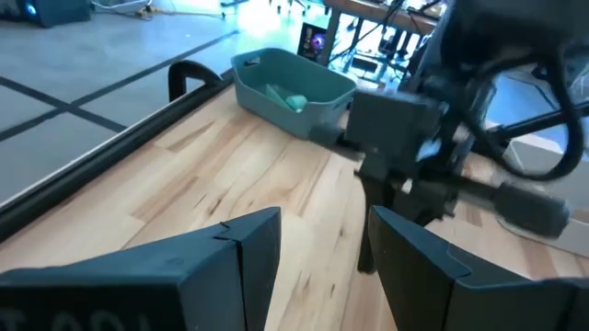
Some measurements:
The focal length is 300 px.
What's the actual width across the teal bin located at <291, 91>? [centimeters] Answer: 21.0
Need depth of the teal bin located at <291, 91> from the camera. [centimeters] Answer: 61.9
